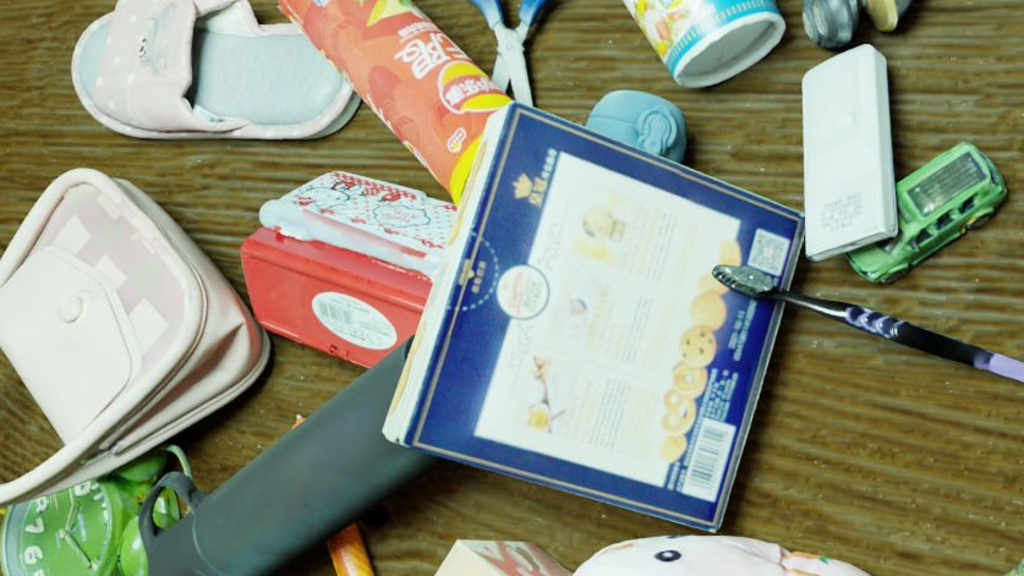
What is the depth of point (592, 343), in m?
0.568
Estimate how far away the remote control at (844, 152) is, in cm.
60.9
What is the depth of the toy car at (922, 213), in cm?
60.0
